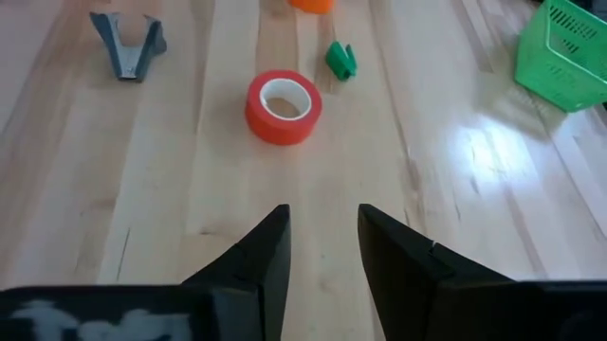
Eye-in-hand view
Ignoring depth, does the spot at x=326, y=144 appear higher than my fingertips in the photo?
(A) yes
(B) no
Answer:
(A)
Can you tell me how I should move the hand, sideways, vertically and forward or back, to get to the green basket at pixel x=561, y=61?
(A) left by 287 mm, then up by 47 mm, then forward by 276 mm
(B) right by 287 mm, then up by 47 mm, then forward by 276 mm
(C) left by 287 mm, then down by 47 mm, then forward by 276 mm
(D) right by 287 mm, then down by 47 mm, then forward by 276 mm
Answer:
(B)
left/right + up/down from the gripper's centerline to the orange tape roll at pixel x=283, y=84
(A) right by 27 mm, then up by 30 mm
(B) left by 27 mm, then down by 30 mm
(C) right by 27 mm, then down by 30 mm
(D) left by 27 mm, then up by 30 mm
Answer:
(D)
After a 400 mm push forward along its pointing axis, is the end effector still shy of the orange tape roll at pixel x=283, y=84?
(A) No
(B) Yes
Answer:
(A)
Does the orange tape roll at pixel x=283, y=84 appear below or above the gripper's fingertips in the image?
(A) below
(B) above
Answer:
(B)
